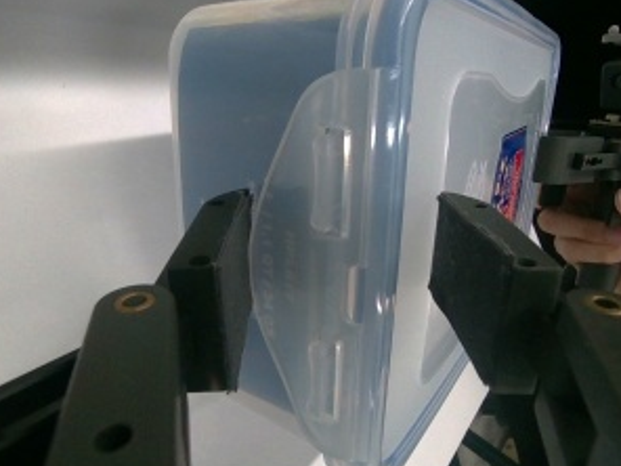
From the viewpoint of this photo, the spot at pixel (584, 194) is 29 cm away.
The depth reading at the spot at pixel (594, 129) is 28 cm.
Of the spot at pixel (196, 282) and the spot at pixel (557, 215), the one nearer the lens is the spot at pixel (196, 282).
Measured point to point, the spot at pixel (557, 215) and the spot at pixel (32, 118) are 29 cm apart.
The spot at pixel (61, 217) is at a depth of 13 cm.
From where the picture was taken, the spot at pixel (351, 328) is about 10 cm away.
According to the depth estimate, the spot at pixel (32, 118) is 13 cm from the camera.
